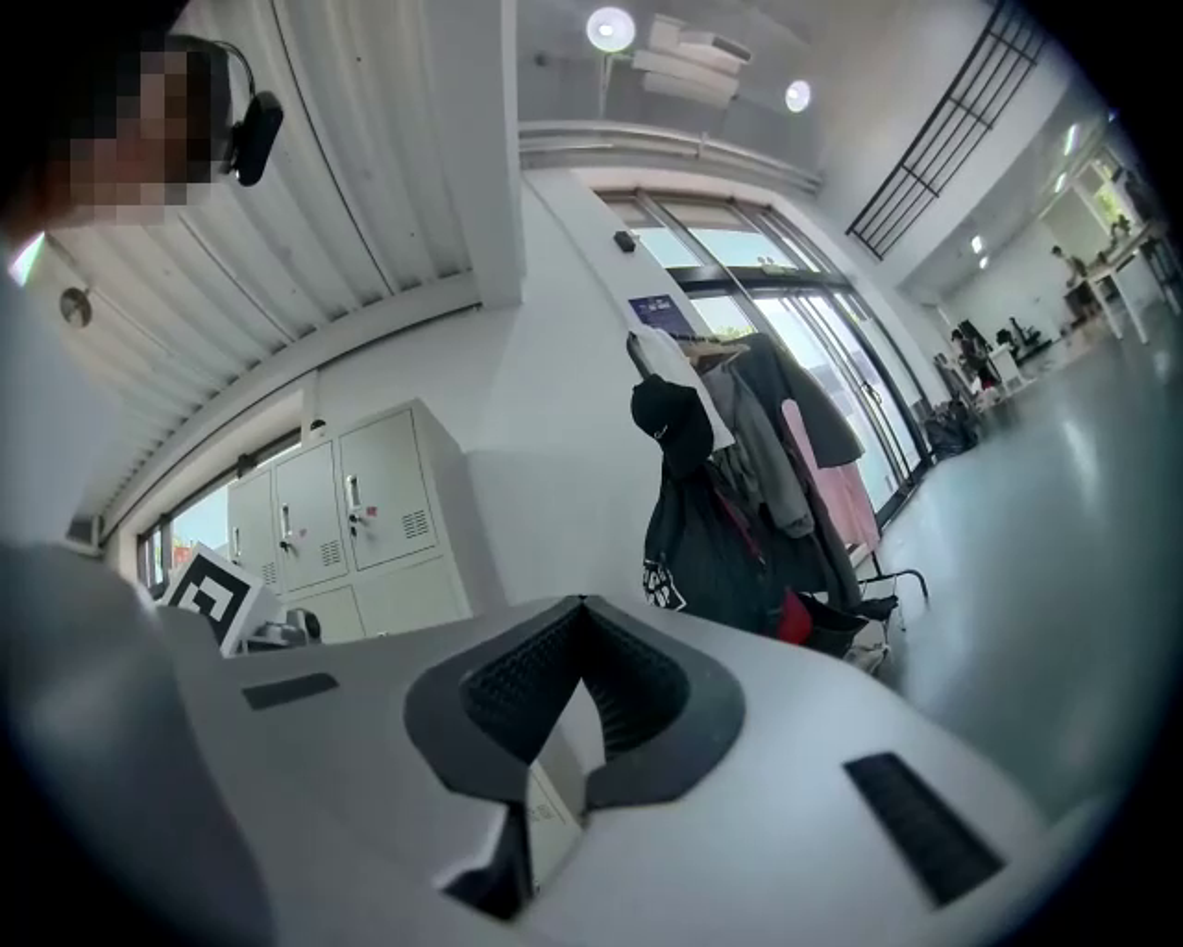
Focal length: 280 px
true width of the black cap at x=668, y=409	5.0 in.
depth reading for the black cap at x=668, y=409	22.0 in.
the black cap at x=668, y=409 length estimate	8.4 in.
